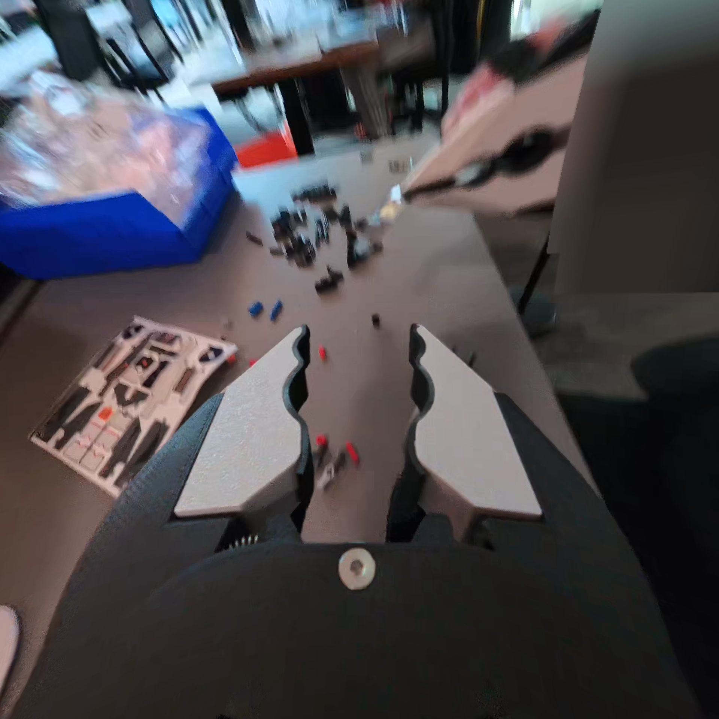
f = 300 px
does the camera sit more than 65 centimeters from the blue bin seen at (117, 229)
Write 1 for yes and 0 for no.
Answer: 0
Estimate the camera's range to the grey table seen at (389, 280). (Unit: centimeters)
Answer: 31.5 centimeters.
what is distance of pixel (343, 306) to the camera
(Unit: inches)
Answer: 12.1 inches.
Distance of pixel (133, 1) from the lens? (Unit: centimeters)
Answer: 200.0 centimeters.
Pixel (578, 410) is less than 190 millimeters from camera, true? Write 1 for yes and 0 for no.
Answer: 0
